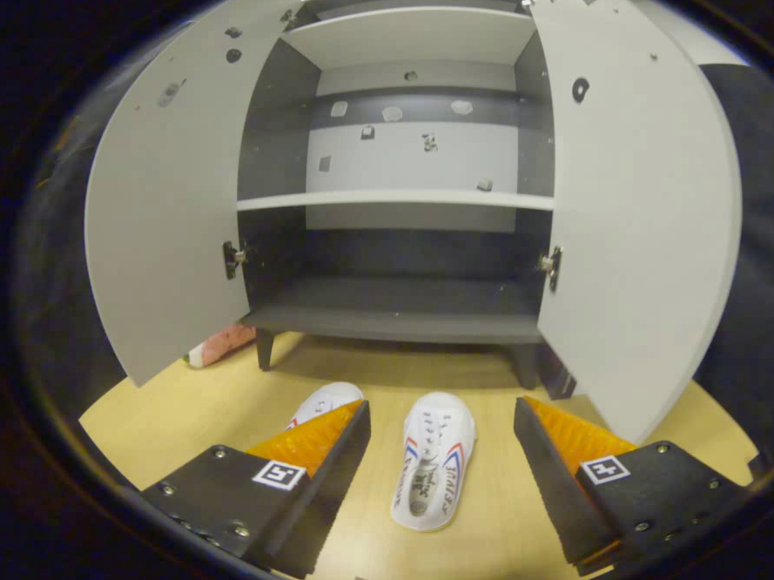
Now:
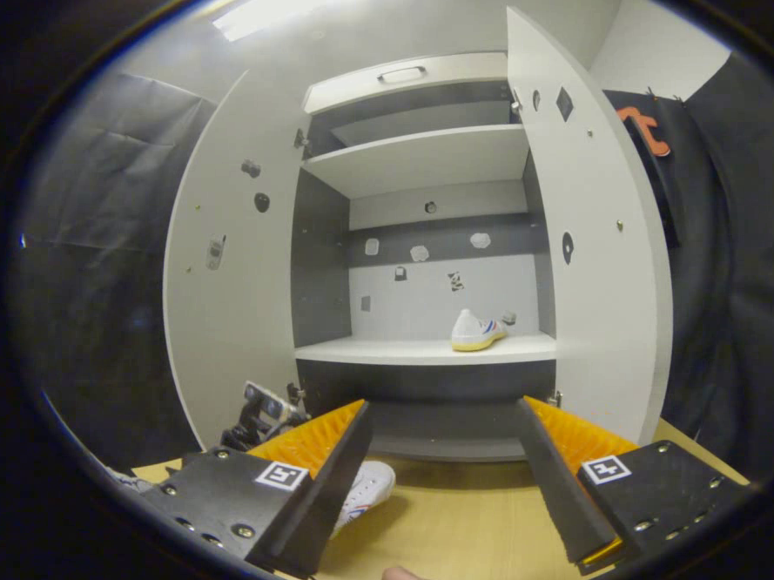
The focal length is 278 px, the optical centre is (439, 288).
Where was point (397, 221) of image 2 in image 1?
[372, 86]
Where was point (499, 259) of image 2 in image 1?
[480, 126]
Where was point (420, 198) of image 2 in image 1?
[401, 68]
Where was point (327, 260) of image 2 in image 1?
[287, 121]
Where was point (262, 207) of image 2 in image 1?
[232, 59]
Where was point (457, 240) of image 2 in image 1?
[436, 105]
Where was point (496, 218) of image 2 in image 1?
[482, 91]
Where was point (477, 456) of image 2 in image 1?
[452, 339]
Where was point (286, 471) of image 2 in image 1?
on the gripper
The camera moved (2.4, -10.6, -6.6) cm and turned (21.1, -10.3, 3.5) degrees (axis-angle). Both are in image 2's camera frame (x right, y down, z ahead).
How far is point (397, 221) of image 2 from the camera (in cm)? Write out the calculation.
In image 1: (372, 86)
Lens distortion: too large to triangulate
Depth by eye ≈ 72.9 cm
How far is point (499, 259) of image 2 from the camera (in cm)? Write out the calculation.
In image 1: (480, 126)
Lens distortion: too large to triangulate
Depth by eye ≈ 68.8 cm
